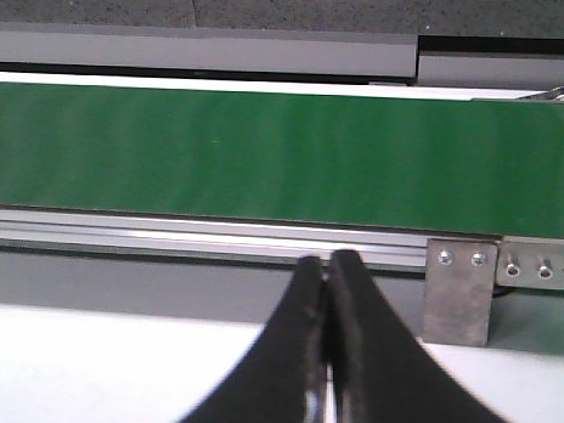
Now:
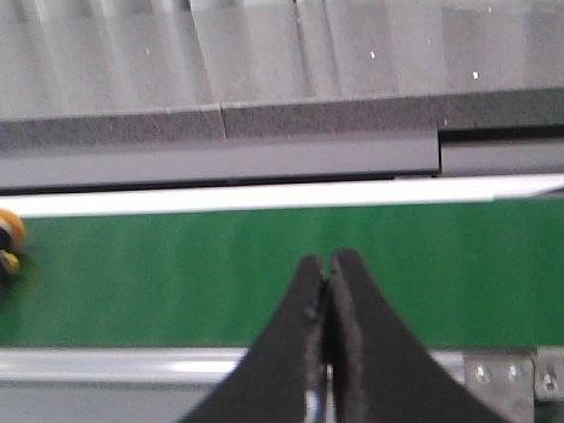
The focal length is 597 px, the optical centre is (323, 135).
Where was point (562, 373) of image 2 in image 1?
[525, 261]
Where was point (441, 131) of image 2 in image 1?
[422, 36]
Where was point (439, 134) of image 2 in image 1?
[419, 39]
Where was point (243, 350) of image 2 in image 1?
[199, 221]
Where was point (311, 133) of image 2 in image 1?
[286, 27]
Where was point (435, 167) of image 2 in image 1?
[411, 75]
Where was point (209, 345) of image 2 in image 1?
[164, 214]
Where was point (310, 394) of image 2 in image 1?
on the gripper
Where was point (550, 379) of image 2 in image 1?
[512, 266]
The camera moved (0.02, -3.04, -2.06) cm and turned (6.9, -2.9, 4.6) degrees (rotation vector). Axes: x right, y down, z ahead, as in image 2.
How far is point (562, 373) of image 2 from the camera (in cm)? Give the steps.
Same point in image 1: (525, 261)
Lens distortion: small
With the camera's turn undone = (525, 261) rotated by (-6.9, 2.9, -4.6) degrees = (580, 323)
Parallax in y = 323 - 373 = -50 px
Pixels from centre = 323 - 135 = 188 px
Depth = (focal length * move down - pixels from centre * move ahead) / parallax = (597 * (-3.04) - 188 * (-2.06)) / (-50) = (-1814.88 - (-387.28)) / (-50) = -1427.6 / (-50) = 28.6 cm
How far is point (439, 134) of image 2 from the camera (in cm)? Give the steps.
Same point in image 1: (419, 39)
Lens distortion: small
With the camera's turn undone = (419, 39) rotated by (-6.9, 2.9, -4.6) degrees = (444, 103)
Parallax in y = 103 - 134 = -31 px
Pixels from centre = 103 - 135 = -32 px
Depth = (focal length * move down - pixels from centre * move ahead) / parallax = (597 * (-3.04) - (-32) * (-2.06)) / (-31) = (-1814.88 - 65.92) / (-31) = -1880.8 / (-31) = 60.7 cm
